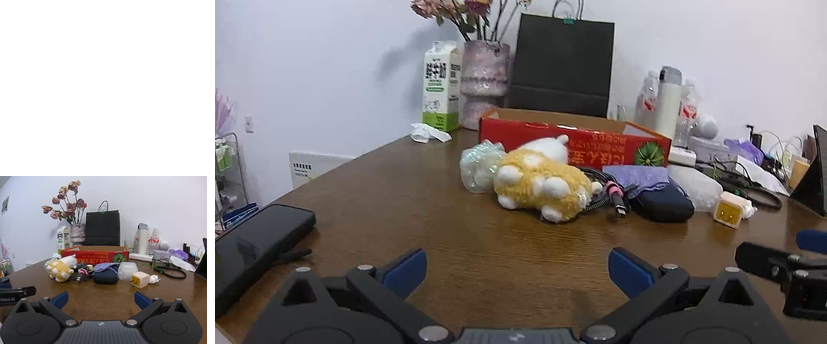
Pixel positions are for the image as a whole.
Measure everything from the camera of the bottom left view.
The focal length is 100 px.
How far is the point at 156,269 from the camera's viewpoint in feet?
1.332

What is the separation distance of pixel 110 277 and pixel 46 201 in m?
1.129

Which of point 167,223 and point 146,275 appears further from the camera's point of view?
point 167,223

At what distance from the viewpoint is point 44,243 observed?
3.296 ft

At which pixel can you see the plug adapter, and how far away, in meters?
(139, 279), 0.265 meters

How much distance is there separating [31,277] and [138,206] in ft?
2.756

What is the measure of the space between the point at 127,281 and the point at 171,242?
0.649 meters

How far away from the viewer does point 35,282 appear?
0.972 feet

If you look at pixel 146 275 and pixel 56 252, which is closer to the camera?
pixel 146 275

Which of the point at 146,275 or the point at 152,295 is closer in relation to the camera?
the point at 152,295

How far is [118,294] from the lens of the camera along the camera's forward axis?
0.246 metres

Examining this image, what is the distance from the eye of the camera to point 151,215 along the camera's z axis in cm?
70.3

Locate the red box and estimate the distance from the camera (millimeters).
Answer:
(96,258), 472 millimeters

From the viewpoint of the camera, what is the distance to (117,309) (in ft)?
0.620

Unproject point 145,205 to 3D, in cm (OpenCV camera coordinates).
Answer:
(33.1, -44.2, 69.5)

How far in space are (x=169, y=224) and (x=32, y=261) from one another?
60.39 inches

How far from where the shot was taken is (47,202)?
2.914 feet

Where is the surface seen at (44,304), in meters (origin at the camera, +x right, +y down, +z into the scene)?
(-0.048, 0.036, 0.068)

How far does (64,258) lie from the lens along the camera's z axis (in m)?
0.364
